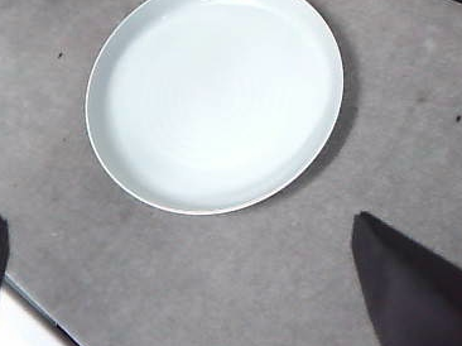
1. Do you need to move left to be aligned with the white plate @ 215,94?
No
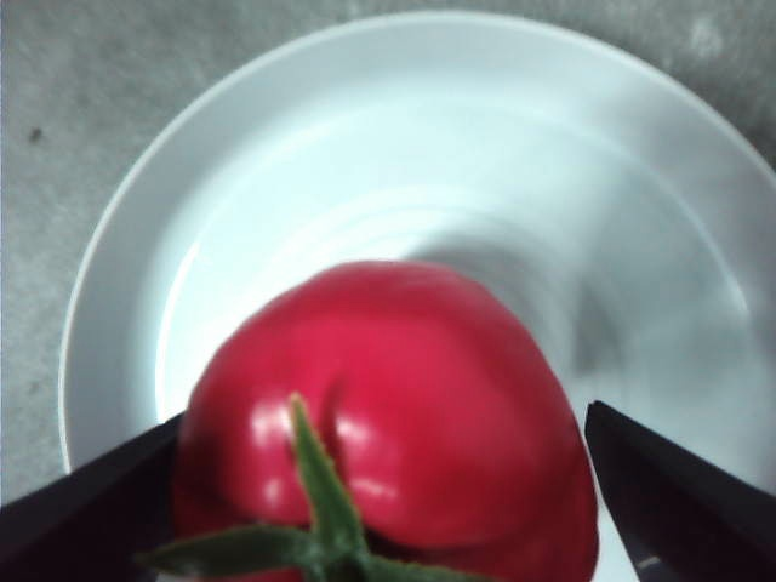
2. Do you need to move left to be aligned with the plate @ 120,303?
Yes
